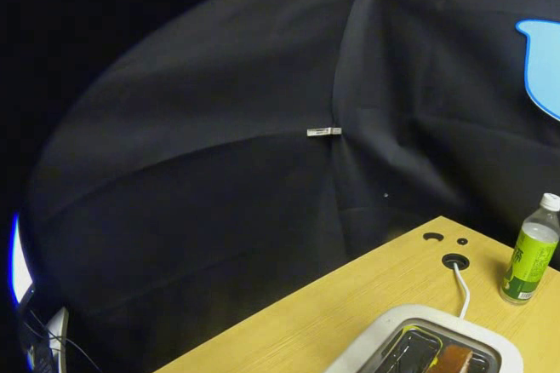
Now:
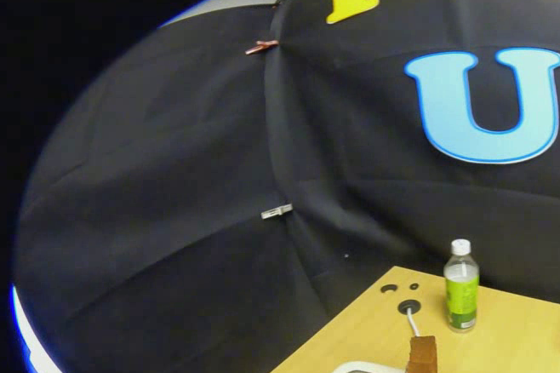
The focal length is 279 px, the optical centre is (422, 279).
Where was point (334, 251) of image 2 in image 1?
[374, 190]
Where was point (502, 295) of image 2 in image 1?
[559, 275]
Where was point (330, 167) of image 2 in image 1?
[401, 98]
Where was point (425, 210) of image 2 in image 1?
[498, 163]
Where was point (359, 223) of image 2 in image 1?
[414, 164]
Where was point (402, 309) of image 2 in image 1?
[447, 262]
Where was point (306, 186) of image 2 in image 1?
[365, 114]
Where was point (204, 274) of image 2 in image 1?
[222, 183]
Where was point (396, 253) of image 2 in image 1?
[445, 202]
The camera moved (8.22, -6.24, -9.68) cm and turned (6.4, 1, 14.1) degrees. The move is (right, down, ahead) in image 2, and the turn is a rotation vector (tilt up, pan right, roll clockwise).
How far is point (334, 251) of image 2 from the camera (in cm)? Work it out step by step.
Match in image 1: (374, 190)
Lens distortion: too large to triangulate
Estimated depth ~ 88.3 cm
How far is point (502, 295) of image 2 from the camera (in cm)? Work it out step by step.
Match in image 1: (559, 275)
Lens distortion: too large to triangulate
Estimated depth ~ 65.4 cm
